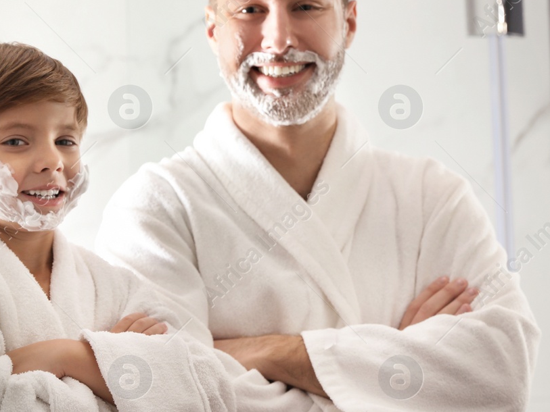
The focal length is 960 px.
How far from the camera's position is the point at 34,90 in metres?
1.14

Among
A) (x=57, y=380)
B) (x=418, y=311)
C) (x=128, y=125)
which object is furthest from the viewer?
(x=128, y=125)

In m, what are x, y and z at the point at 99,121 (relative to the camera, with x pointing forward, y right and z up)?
(1.62, -0.30, 0.14)

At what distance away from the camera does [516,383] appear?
1.27m

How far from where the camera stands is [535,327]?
1332 millimetres

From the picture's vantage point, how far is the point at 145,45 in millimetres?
1627

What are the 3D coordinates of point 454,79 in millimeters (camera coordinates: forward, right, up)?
(1777, 328, 231)

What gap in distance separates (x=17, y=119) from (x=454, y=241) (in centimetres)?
65

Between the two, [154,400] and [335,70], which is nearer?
[154,400]

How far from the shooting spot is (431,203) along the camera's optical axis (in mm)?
1469

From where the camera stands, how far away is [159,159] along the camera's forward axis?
160 centimetres

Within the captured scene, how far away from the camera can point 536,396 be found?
1.80 m

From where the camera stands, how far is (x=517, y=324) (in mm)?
1298

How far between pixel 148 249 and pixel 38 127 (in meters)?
0.28

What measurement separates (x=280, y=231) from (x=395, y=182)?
214 mm

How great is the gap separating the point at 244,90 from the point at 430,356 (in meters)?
0.48

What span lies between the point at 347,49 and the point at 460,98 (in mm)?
245

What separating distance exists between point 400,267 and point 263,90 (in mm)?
332

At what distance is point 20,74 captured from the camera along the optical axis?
1.14 m

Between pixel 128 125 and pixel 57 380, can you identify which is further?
pixel 128 125

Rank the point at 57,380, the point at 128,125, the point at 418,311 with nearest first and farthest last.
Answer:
the point at 57,380 → the point at 418,311 → the point at 128,125

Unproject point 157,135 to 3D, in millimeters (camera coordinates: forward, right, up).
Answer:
(1612, -195, 118)

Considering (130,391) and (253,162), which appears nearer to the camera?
(130,391)
